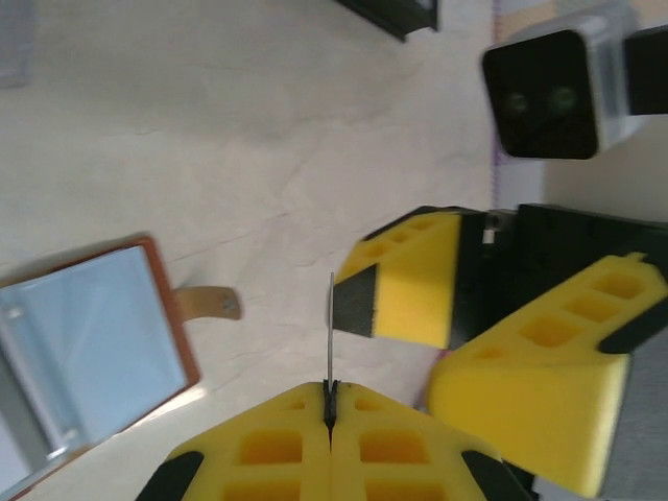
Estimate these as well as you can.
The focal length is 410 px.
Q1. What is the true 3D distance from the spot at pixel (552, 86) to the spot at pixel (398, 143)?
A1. about 13.5 inches

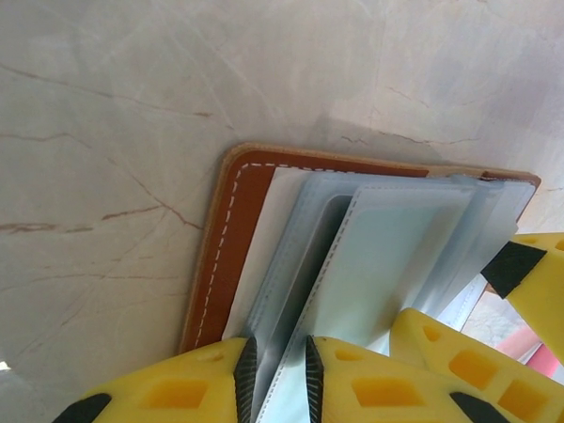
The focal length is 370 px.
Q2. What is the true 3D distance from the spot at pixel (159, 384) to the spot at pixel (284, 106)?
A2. about 2.3 inches

